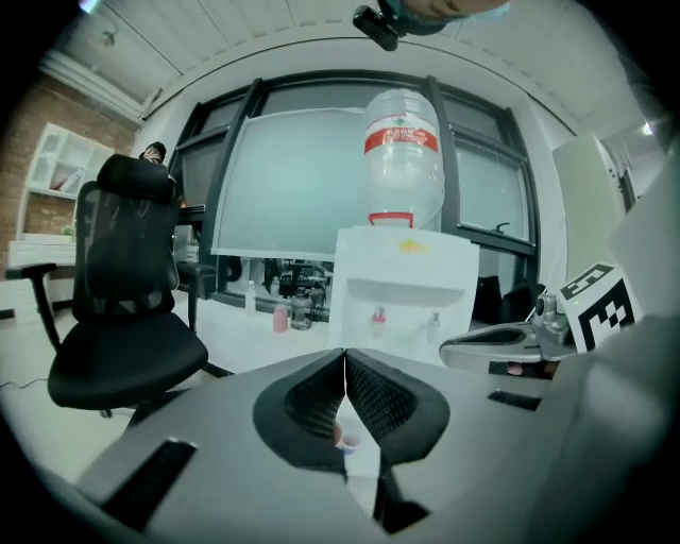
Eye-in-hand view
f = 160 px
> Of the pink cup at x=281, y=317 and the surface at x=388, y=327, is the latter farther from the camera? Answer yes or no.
no
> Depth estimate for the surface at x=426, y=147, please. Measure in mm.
Close to 302 mm.
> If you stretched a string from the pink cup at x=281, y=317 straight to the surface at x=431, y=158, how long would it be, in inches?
Around 34.2 in, point to point.
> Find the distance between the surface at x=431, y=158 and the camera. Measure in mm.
Roughly 311 mm from the viewpoint.
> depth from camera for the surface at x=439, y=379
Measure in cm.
Roughly 6.1 cm from the viewpoint.
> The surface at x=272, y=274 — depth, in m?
Its depth is about 1.105 m.
